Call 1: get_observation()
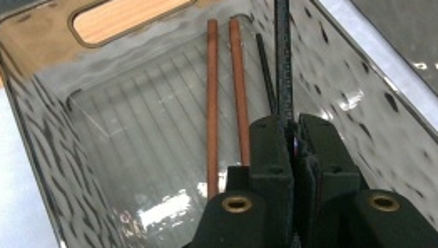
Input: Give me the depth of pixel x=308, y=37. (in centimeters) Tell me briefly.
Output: Roughly 21.0 centimeters from the viewpoint.
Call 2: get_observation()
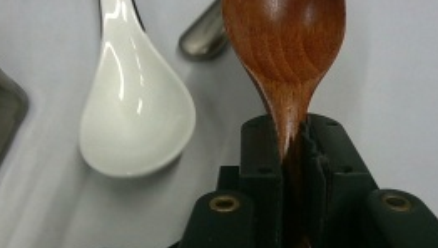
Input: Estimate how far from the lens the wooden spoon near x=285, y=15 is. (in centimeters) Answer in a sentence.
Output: That's 10.1 centimeters.
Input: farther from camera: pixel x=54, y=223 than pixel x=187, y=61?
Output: No
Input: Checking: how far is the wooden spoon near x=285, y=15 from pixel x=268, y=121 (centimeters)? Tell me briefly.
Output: Straight line: 3.0 centimeters.
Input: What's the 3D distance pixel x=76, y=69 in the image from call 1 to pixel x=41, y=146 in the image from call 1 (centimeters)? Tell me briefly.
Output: Close to 9.2 centimeters.
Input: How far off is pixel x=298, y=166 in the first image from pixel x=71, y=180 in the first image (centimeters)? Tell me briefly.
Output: Straight line: 14.1 centimeters.
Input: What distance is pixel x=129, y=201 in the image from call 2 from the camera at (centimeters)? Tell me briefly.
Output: Depth: 14.1 centimeters.
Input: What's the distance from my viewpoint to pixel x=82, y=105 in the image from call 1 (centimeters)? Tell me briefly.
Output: Depth: 26.4 centimeters.
